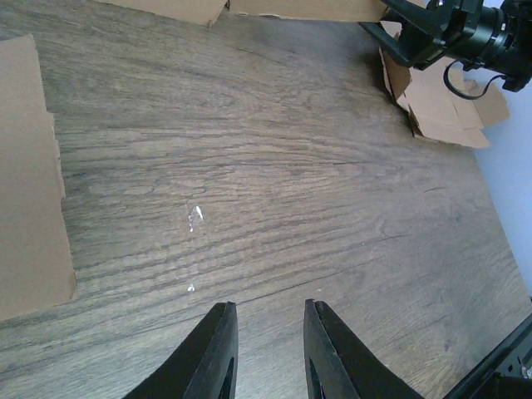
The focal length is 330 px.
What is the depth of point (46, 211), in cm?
18.8
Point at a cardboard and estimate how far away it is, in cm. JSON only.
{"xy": [37, 278], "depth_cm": 18.2}
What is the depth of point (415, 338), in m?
0.386
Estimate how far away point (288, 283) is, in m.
0.308
